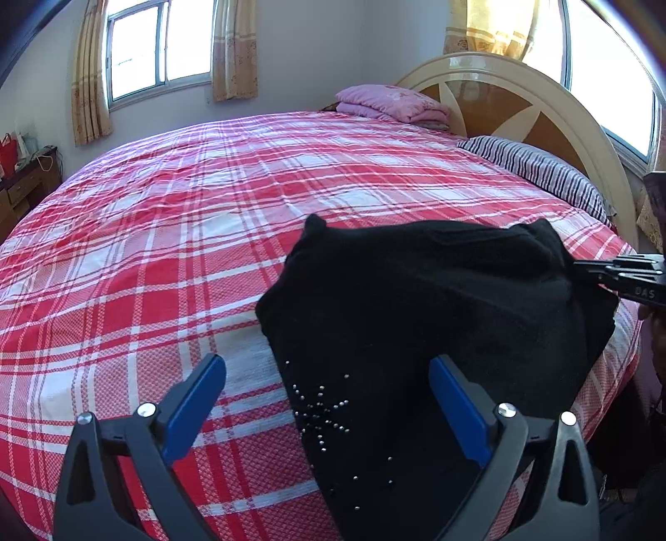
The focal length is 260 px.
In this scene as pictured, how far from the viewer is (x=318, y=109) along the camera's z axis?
1884 millimetres

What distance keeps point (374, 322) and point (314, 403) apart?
4.6cm

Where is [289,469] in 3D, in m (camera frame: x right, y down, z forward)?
(-0.017, 0.091, 0.100)

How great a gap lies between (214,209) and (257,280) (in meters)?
0.143

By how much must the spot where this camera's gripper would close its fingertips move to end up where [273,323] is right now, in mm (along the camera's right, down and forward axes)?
(-27, -14, 2)

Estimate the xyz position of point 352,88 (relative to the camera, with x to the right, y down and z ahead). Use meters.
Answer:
(0.160, -1.125, 1.139)

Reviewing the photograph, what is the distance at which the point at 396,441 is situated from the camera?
0.091 meters

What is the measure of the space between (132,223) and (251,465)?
0.304 meters

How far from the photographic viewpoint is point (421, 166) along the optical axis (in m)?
0.459

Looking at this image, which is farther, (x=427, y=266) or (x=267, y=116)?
(x=267, y=116)

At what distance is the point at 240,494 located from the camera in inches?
3.37

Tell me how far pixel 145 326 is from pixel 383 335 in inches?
6.22

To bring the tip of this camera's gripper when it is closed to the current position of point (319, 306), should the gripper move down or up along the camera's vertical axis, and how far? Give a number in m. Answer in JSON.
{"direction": "up", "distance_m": 0.024}

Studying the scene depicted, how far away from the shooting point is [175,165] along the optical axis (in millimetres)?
423

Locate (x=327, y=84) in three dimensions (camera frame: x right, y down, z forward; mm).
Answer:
(29, -1778, 1750)

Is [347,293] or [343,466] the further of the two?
[347,293]

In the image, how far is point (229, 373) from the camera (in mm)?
135

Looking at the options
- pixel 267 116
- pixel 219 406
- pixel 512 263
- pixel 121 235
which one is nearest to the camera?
pixel 219 406

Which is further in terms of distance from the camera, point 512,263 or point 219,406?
point 512,263

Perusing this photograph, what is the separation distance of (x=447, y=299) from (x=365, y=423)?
0.071 metres

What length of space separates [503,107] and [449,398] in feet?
4.486

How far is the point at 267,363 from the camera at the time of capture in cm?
14.3

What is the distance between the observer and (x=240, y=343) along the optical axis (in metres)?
0.150

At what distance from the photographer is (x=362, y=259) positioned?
131 mm

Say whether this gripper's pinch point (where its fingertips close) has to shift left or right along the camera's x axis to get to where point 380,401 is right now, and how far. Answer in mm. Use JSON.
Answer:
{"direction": "right", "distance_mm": 24}

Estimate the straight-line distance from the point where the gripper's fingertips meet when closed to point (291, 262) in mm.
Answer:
50

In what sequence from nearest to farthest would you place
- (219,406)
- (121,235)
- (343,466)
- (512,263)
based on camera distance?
(343,466) < (219,406) < (512,263) < (121,235)
